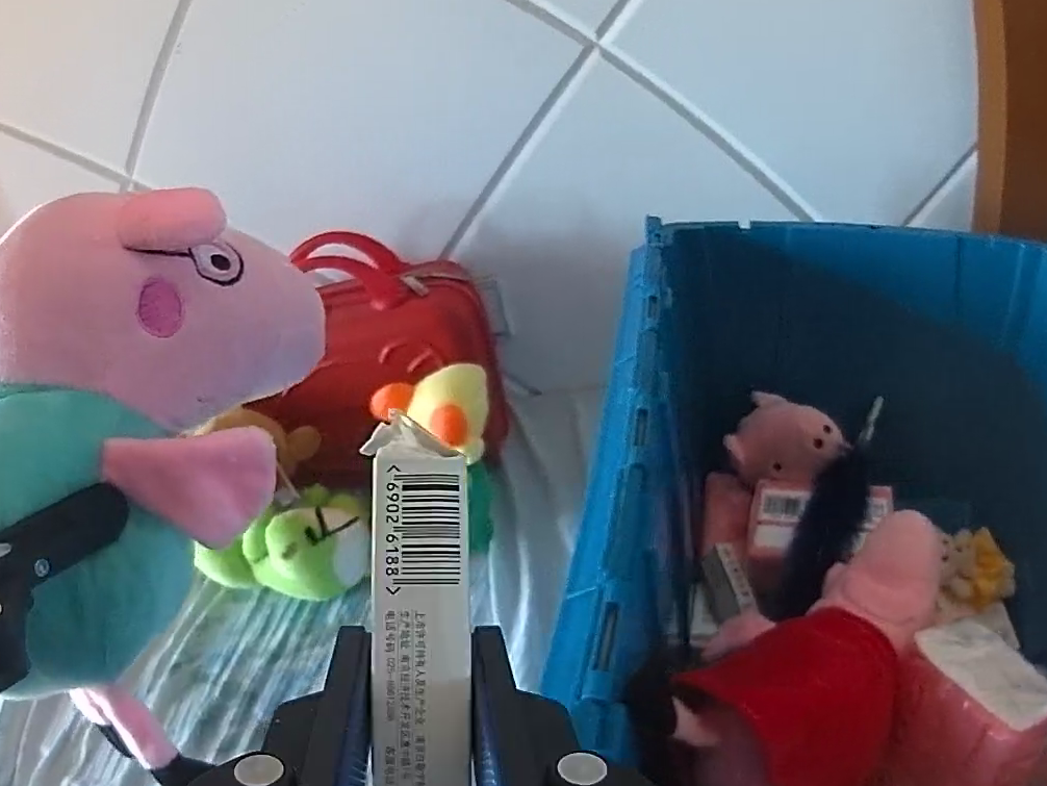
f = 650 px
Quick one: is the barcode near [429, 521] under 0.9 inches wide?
Yes

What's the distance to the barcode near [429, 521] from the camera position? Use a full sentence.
The distance from the camera to the barcode near [429, 521] is 4.4 inches.

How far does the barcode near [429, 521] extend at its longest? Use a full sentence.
Judging from the image, the barcode near [429, 521] is about 0.8 inches long.

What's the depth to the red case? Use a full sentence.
The distance between the lens and the red case is 25.2 inches.

